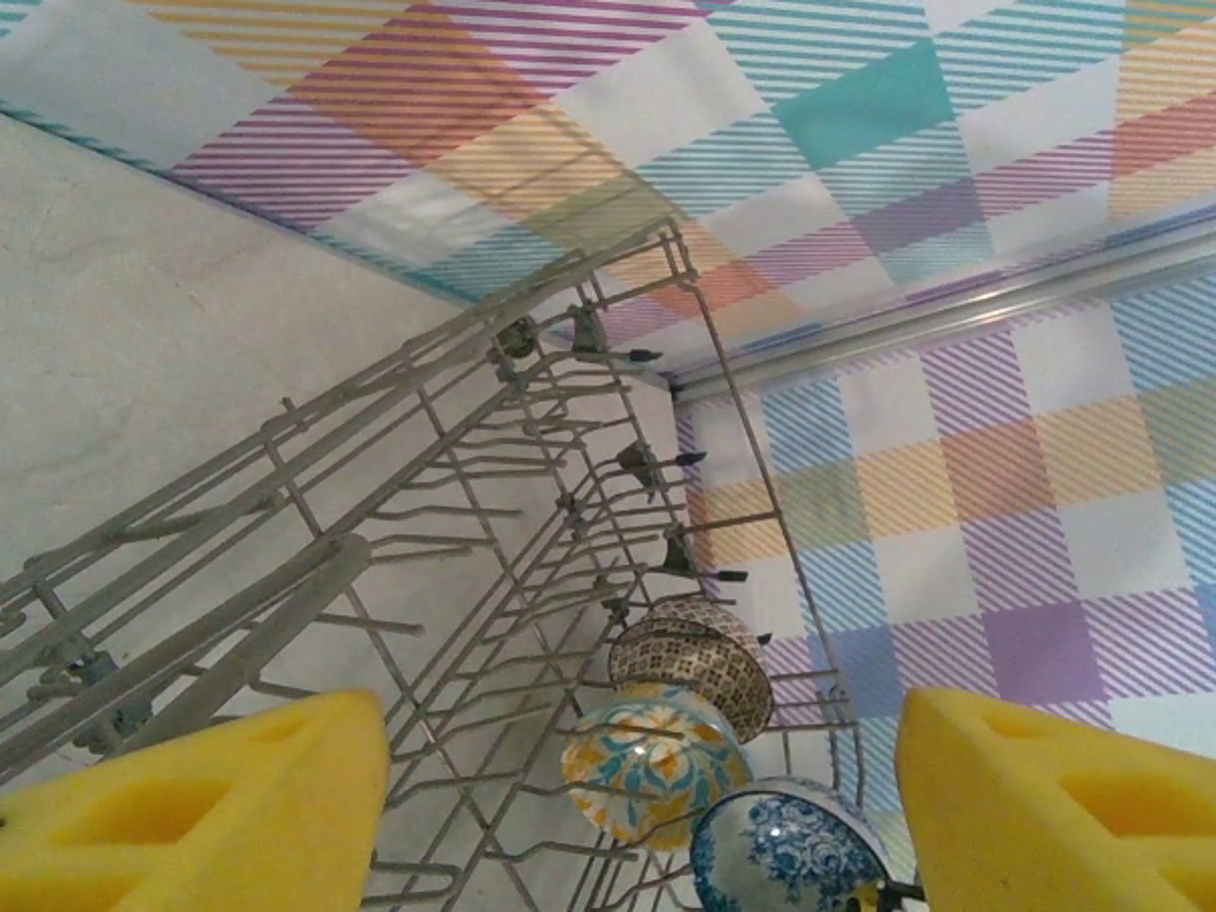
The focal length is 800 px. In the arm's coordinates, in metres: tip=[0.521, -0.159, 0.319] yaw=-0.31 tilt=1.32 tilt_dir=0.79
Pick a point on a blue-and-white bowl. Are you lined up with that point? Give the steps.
Blue-and-white bowl: pixel (781, 842)
Spot straight below the gripper: left of the picture
Gap right in the picture ≈ 0.370 m
Gap up in the picture ≈ 0.026 m
Picture right, in the arm's axes = (cos(yaw), sin(yaw)) = (cos(-0.31), sin(-0.31)) = (0.952, -0.305)
Picture up, in the arm's axes = (-sin(yaw), cos(yaw)) = (0.305, 0.952)
Move = gap right × picture right + gap up × picture up = 0.370 × (0.952, -0.305) + 0.026 × (0.305, 0.952) = (0.360, -0.088) m
New position = tip + move = (0.521, -0.159) + (0.360, -0.088) = (0.881, -0.247) m
Length of the move = √(0.360² + (-0.088)²) = 0.371 m
Lined up (within 0.02 m)? 0.371 ≥ 0.02, so no
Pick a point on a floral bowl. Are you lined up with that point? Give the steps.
Floral bowl: pixel (638, 781)
Spot straight below the gripper: left of the picture
Gap right in the picture ≈ 0.340 m
Gap up in the picture ≈ 0.059 m
Picture right, in the arm's axes = (cos(yaw), sin(yaw)) = (cos(-0.31), sin(-0.31)) = (0.952, -0.305)
Picture up, in the arm's axes = (-sin(yaw), cos(yaw)) = (0.305, 0.952)
Move = gap right × picture right + gap up × picture up = 0.340 × (0.952, -0.305) + 0.059 × (0.305, 0.952) = (0.342, -0.048) m
New position = tip + move = (0.521, -0.159) + (0.342, -0.048) = (0.863, -0.207) m
Length of the move = √(0.342² + (-0.048)²) = 0.345 m
Lined up (within 0.02 m)? 0.345 ≥ 0.02, so no
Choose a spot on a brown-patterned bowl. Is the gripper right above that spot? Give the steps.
Brown-patterned bowl: pixel (660, 650)
Spot straight below the gripper: left of the picture
Gap right in the picture ≈ 0.367 m
Gap up in the picture ≈ 0.143 m
Picture right, in the arm's axes = (cos(yaw), sin(yaw)) = (cos(-0.31), sin(-0.31)) = (0.952, -0.305)
Picture up, in the arm's axes = (-sin(yaw), cos(yaw)) = (0.305, 0.952)
Move = gap right × picture right + gap up × picture up = 0.367 × (0.952, -0.305) + 0.143 × (0.305, 0.952) = (0.393, 0.024) m
New position = tip + move = (0.521, -0.159) + (0.393, 0.024) = (0.914, -0.135) m
Length of the move = √(0.393² + 0.024²) = 0.394 m
Lined up (within 0.02 m)? 0.394 ≥ 0.02, so no
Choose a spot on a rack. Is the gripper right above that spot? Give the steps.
Rack: pixel (436, 537)
Spot straight below the gripper: left of the picture
Gap right in the picture ≈ 0.235 m
Gap up in the picture ≈ 0.189 m
Picture right, in the arm's axes = (cos(yaw), sin(yaw)) = (cos(-0.31), sin(-0.31)) = (0.952, -0.305)
Picture up, in the arm's axes = (-sin(yaw), cos(yaw)) = (0.305, 0.952)
Move = gap right × picture right + gap up × picture up = 0.235 × (0.952, -0.305) + 0.189 × (0.305, 0.952) = (0.281, 0.108) m
New position = tip + move = (0.521, -0.159) + (0.281, 0.108) = (0.802, -0.051) m
Length of the move = √(0.281² + 0.108²) = 0.301 m
Lined up (within 0.02 m)? 0.301 ≥ 0.02, so no
